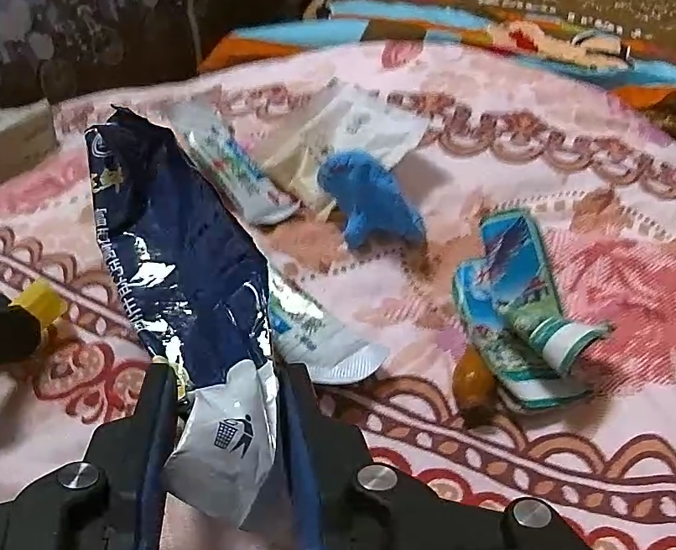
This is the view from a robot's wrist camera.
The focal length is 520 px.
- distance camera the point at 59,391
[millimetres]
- 142 millimetres
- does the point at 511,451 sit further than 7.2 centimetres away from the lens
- yes
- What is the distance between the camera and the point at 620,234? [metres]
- 0.18 metres
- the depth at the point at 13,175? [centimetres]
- 29 centimetres
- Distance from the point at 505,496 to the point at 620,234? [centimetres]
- 12 centimetres
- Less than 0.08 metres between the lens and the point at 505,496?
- no
